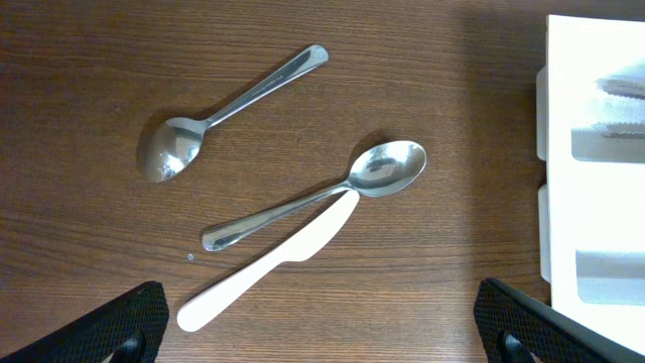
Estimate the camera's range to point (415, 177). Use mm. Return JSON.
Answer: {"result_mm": 282}
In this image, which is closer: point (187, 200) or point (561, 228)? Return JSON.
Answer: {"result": "point (561, 228)"}
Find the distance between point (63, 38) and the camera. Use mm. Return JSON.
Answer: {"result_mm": 283}
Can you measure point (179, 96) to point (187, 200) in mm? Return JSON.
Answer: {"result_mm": 90}
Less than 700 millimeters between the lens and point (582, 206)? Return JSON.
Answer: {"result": true}
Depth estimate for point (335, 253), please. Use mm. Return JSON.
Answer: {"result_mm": 273}
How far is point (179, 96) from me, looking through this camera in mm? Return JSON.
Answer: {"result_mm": 282}
